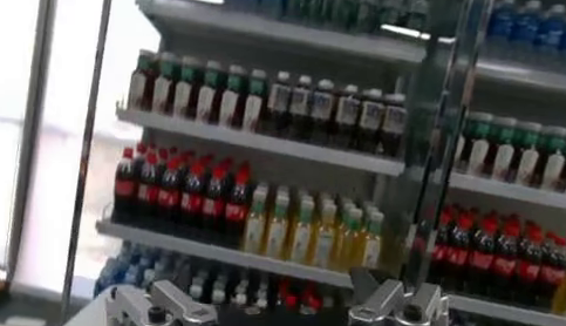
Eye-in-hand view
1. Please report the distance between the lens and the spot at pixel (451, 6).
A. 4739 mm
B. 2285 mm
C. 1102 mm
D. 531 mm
C
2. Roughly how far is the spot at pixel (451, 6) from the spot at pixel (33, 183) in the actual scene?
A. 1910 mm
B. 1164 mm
A
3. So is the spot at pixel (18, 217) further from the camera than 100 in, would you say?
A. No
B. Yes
A
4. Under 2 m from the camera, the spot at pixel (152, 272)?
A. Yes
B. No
A
